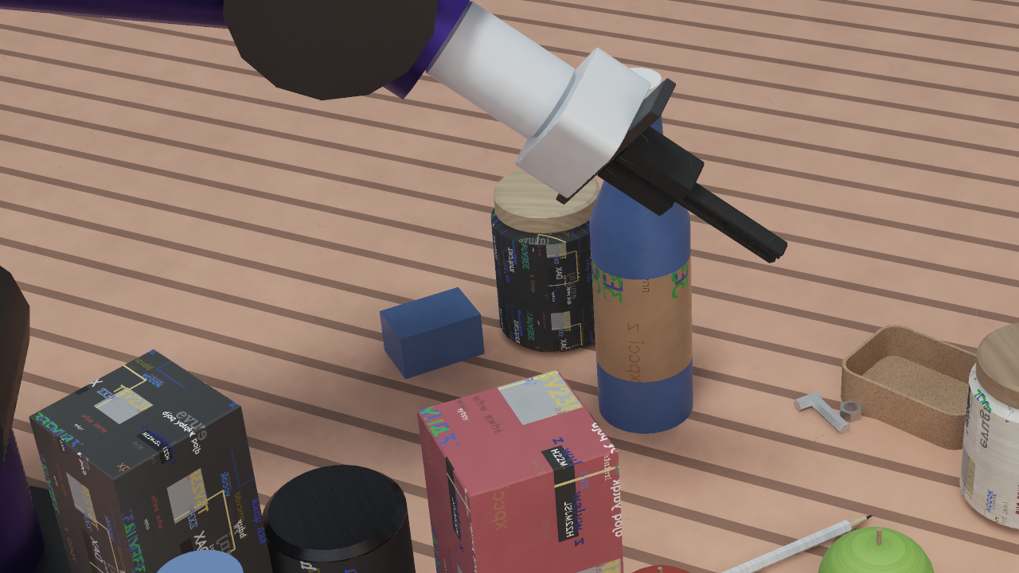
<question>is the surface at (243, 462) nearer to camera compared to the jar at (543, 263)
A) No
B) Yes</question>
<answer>B</answer>
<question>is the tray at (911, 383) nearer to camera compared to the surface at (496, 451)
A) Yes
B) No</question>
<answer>B</answer>
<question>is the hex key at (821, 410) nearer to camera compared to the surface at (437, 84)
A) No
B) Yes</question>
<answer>B</answer>
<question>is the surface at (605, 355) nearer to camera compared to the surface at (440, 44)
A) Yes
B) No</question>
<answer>B</answer>
